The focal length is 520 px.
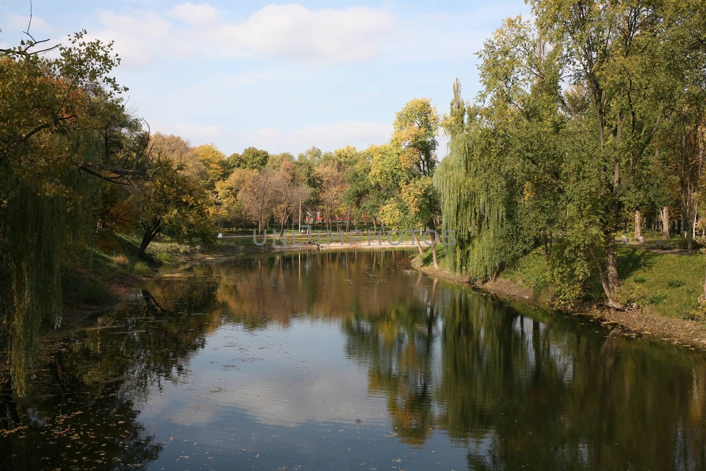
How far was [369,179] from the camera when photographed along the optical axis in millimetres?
45250

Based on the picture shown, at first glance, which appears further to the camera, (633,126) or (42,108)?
(633,126)

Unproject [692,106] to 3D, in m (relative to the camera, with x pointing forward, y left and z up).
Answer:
(20.64, -13.40, 5.09)

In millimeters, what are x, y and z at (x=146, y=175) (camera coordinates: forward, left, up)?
(11164, 4408, 1292)

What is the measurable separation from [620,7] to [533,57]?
358 centimetres

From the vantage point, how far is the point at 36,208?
1101cm

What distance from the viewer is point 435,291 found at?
3003cm

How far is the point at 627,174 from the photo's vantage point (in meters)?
20.4

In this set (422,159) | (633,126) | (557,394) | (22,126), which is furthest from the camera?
(422,159)

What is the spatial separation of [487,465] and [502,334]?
10913 millimetres

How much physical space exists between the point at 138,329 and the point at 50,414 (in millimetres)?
8020

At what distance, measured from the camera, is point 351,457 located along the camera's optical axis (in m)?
9.57

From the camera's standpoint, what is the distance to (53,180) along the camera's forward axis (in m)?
11.5

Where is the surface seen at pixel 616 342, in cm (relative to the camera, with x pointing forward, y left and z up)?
(1769, -893, -363)

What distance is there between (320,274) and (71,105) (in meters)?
27.5

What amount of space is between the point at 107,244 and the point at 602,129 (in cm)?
2284

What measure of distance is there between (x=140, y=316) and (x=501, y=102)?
17.6 meters

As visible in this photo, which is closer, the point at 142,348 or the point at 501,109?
the point at 142,348

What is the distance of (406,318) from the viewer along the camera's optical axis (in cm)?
2278

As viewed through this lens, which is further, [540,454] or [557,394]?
[557,394]

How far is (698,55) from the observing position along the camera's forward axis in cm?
1781

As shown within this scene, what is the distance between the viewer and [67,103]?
35.2 ft

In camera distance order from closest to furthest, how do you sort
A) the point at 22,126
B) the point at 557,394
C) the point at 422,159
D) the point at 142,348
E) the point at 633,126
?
the point at 22,126 → the point at 557,394 → the point at 142,348 → the point at 633,126 → the point at 422,159
